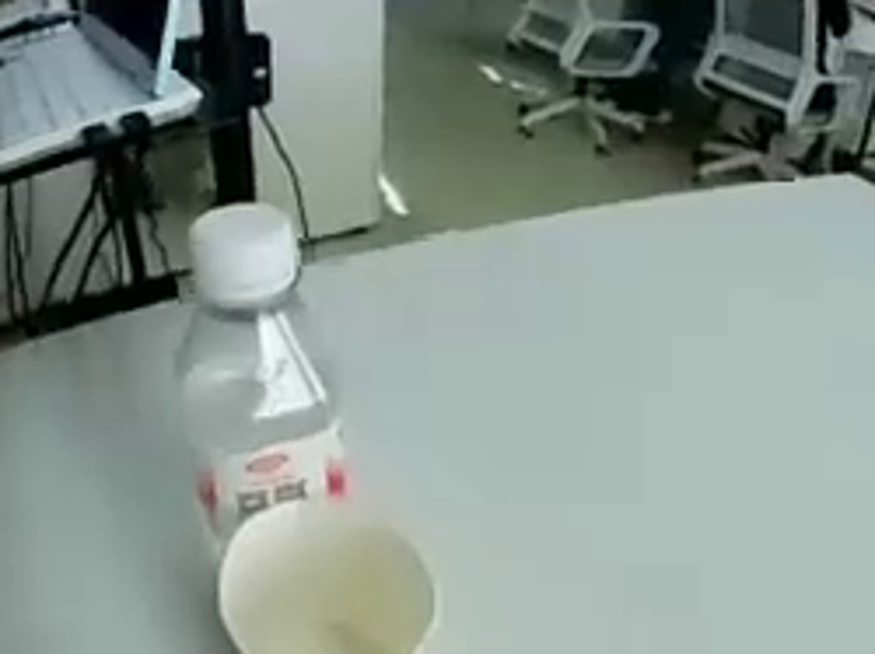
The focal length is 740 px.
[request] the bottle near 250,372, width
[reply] Something like 4.7 cm.
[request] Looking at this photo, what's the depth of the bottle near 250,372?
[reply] Roughly 22.7 cm.
